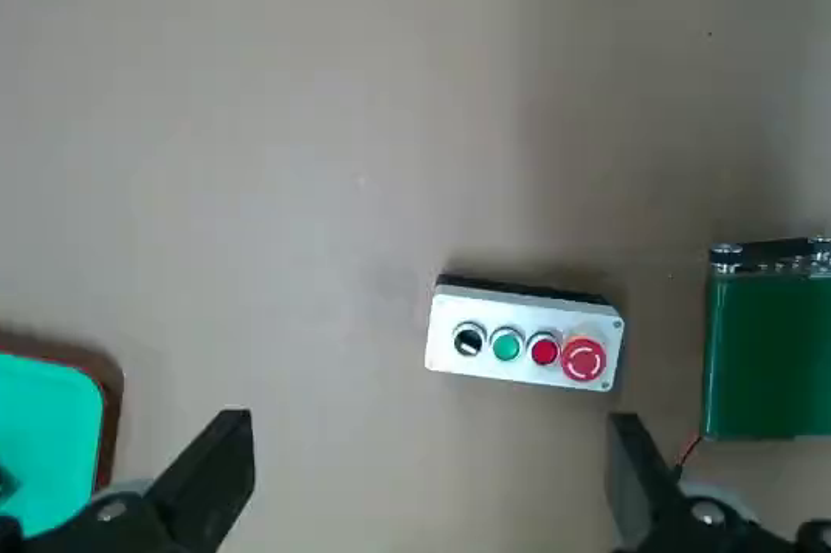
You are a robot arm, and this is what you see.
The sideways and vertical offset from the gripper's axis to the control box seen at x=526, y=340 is 55 millimeters right and 95 millimeters down.
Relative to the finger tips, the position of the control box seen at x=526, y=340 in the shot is higher.
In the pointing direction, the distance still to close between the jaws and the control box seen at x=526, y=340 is 362 millimeters.
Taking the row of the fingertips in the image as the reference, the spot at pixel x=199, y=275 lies above it.
